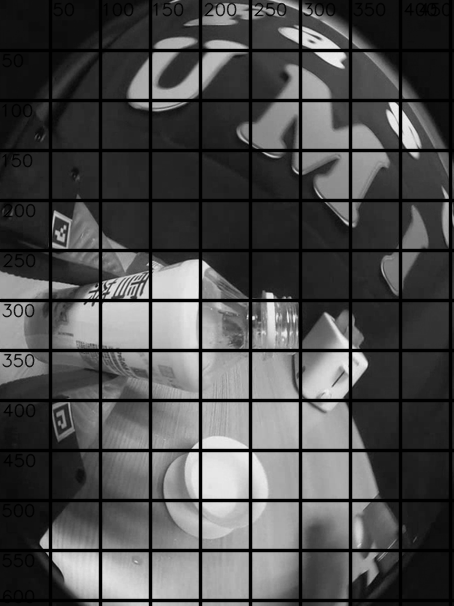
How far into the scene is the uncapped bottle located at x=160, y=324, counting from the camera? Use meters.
Around 0.075 m.
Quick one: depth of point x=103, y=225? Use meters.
Around 0.470 m.
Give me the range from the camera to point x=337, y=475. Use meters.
Around 0.277 m.
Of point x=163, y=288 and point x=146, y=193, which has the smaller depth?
Point x=163, y=288.
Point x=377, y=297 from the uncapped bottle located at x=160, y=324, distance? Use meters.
Around 0.549 m.
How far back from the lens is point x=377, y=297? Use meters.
Around 0.413 m.
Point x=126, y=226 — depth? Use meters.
Around 0.472 m.
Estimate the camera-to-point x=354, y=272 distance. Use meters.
Around 0.426 m.
